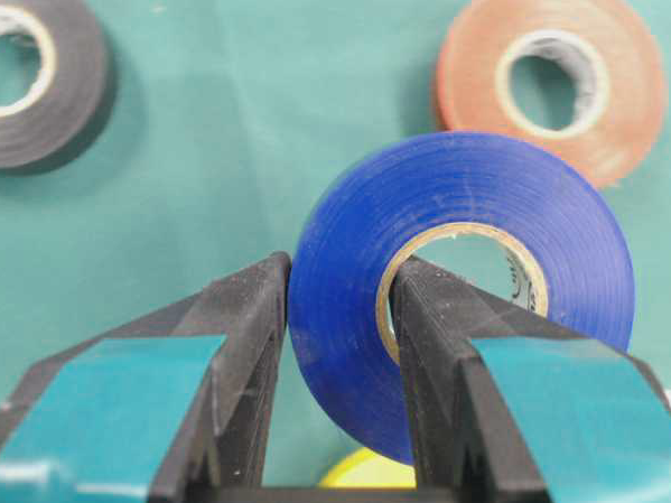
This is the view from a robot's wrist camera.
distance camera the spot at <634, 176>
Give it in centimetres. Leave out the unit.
25.4
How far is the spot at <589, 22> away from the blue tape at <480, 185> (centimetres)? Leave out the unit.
13.5
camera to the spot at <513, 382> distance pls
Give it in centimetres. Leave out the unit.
7.9
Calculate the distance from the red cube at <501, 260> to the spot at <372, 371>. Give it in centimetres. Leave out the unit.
Can't see any red cube
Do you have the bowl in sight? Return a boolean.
False
